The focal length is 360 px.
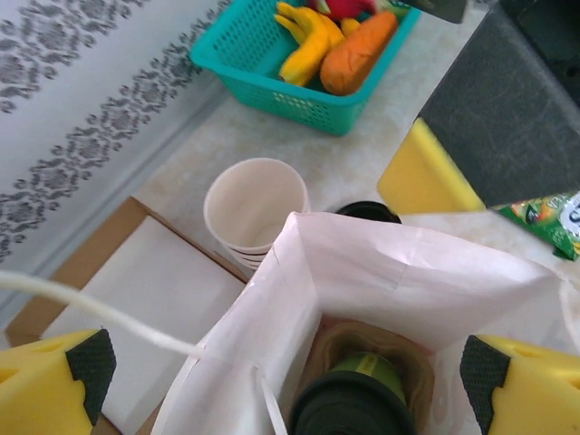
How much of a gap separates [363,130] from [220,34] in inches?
9.85

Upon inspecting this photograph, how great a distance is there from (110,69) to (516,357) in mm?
525

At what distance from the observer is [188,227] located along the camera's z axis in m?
0.485

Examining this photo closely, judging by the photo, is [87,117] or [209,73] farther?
[209,73]

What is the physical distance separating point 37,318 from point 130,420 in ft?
0.563

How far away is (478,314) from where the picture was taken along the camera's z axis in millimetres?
190

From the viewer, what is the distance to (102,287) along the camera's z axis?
454mm

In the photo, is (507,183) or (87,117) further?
(87,117)

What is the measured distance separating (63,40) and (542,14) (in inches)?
18.41

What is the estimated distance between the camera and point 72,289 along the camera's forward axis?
17.30 inches

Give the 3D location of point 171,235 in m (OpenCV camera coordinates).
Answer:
(-0.149, 0.019, 0.473)

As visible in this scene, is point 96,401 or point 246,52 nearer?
point 96,401

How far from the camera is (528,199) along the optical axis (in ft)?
0.336

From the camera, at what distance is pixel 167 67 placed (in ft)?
1.715

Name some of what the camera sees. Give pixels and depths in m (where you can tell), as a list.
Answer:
- brown cardboard surround (408, 359)
- white handle cord (100, 314)
- paper bag (408, 272): 0.184 m

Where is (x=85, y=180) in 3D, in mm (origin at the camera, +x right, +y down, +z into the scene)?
(-285, -57, 509)

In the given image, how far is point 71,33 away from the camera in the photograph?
0.405 m

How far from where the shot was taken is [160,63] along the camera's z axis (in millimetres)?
512
